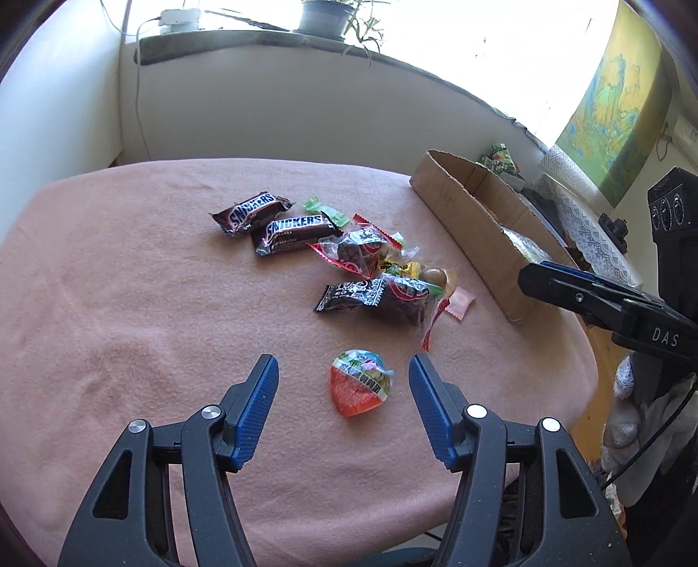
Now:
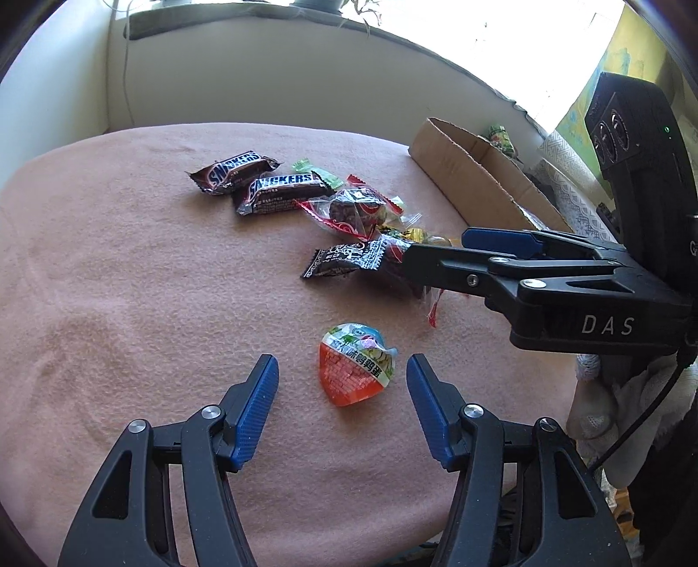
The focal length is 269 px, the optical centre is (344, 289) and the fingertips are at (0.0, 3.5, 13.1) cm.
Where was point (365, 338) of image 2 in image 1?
[367, 361]
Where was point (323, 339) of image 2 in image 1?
[333, 363]
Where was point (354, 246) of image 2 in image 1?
[358, 283]
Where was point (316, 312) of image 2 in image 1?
[327, 339]
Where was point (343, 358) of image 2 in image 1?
[349, 378]
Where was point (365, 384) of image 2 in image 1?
[367, 398]
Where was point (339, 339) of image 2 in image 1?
[346, 363]
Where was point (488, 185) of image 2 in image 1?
[481, 217]
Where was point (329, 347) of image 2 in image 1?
[338, 369]
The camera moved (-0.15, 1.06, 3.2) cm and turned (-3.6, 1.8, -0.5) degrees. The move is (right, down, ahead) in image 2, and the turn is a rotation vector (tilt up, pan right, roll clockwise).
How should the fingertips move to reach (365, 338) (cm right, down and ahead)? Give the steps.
Match in image 1: (367, 361)
Lens distortion: small
Corrected for the turn = (367, 361) rotated by (3.6, -1.8, 0.5) degrees = (358, 343)
Parallax in x = 358 - 365 = -7 px, too small to triangulate
Estimated depth: about 13.8 cm
Right of the camera = (x - centre x) * depth / focal length = (365 - 344) * 13.8 / 269 = 1.1 cm
Down from the camera = (y - centre y) * depth / focal length = (338 - 289) * 13.8 / 269 = 2.5 cm
From the fingertips = (right, down, depth) - fingertips = (1.1, 2.5, 13.8) - (0.0, 3.5, 13.1) = (1.1, -1.0, 0.7) cm
Would the fingertips close on that exact spot? maybe
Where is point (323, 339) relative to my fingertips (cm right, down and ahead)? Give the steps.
Match in image 1: (333, 363)
Lens distortion: small
Corrected for the turn = (333, 363) rotated by (3.6, -1.8, 0.5) degrees = (324, 345)
Parallax in y = 345 - 339 = 6 px, too small to triangulate
Estimated depth: about 13.5 cm
Right of the camera = (x - centre x) * depth / focal length = (323 - 344) * 13.5 / 269 = -1.1 cm
Down from the camera = (y - centre y) * depth / focal length = (339 - 289) * 13.5 / 269 = 2.5 cm
From the fingertips = (right, down, depth) - fingertips = (-1.1, 2.5, 13.5) - (0.0, 3.5, 13.1) = (-1.1, -1.0, 0.4) cm
Would the fingertips close on that exact spot? maybe
